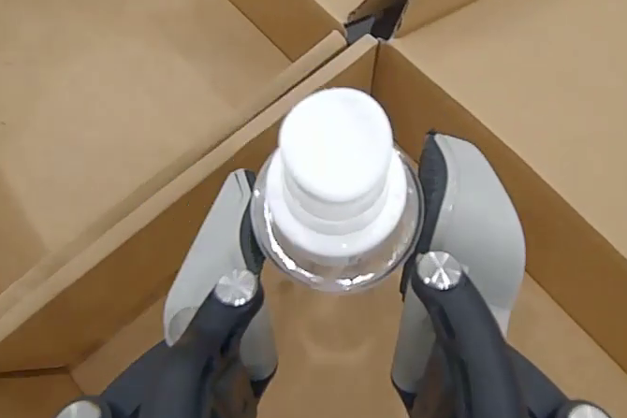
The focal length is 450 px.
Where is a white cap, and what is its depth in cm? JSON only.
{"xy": [337, 175], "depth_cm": 8.2}
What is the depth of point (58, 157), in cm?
25.2
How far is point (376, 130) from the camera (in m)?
0.084
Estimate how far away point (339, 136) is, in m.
0.084
